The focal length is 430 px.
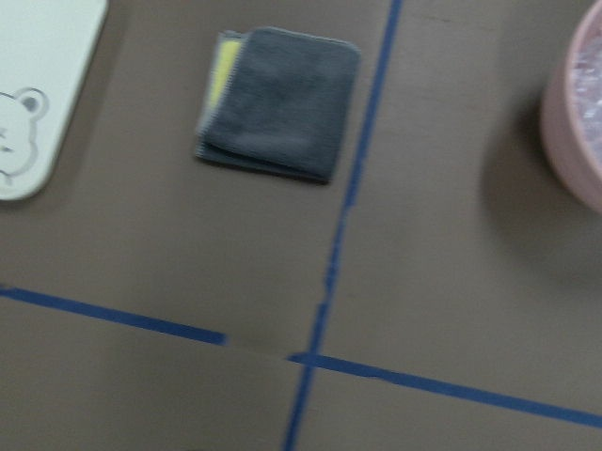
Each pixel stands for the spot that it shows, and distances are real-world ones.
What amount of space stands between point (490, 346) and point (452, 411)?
0.057m

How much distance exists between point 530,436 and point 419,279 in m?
0.140

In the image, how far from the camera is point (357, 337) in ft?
1.100

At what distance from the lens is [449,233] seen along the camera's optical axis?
34.8 cm

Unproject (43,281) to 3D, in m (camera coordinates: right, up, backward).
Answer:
(-0.207, -0.046, -0.349)

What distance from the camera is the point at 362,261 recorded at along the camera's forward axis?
13.59 inches

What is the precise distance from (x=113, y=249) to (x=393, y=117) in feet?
0.839

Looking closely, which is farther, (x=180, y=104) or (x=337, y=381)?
(x=180, y=104)

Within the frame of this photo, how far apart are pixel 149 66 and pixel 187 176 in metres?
0.107

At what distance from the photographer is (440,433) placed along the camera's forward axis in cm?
32.4

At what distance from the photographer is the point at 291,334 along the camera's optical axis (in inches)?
13.27

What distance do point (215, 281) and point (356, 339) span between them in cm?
12.0

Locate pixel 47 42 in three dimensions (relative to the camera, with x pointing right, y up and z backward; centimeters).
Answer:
(-22.5, 16.1, -38.3)

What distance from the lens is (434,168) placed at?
0.357 metres

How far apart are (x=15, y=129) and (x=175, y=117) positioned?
136 millimetres

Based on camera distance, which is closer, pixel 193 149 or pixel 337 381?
pixel 337 381

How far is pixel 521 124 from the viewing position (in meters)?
0.363

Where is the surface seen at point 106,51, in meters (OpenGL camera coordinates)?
(-0.172, 0.153, -0.382)

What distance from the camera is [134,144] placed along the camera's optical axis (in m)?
0.366

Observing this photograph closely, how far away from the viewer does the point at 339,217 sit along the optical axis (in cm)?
35.2
